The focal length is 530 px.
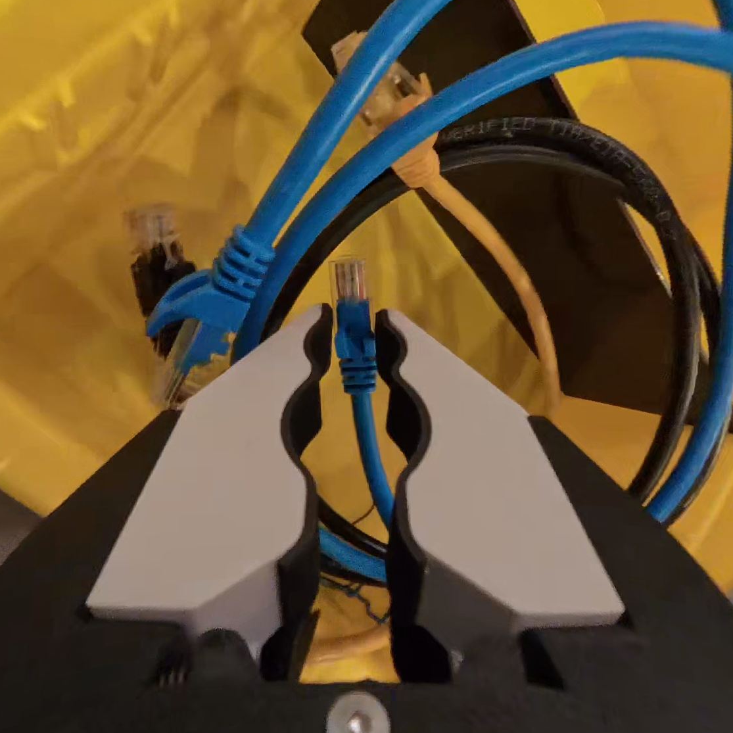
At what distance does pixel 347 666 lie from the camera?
0.464 ft

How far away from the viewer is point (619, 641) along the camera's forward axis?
0.202ft

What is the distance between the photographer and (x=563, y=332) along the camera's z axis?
0.672 ft

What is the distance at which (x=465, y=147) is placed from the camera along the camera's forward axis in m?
0.127

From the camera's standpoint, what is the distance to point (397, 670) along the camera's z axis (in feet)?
0.503

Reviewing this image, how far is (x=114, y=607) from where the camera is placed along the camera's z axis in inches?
2.48

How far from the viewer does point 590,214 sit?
0.153 meters

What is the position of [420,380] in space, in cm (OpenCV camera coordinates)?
(1.0, 0.3, 10.4)

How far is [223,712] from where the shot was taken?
0.050m

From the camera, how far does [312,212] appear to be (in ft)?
0.348

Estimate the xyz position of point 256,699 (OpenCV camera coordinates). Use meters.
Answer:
(-0.011, 0.032, 0.051)
